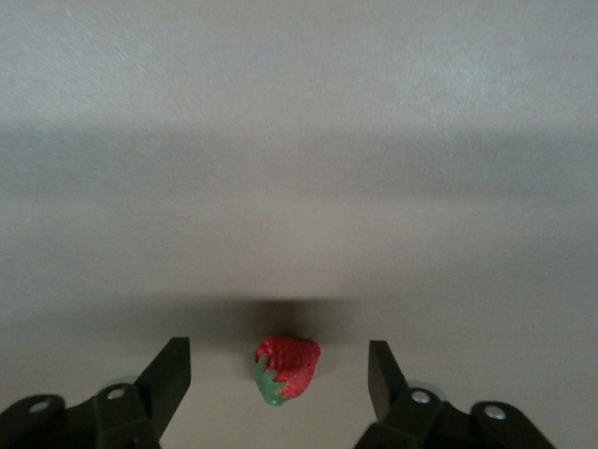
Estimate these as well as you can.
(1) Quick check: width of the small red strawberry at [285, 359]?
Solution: 29 millimeters
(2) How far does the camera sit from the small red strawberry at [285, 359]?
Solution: 172 millimeters.
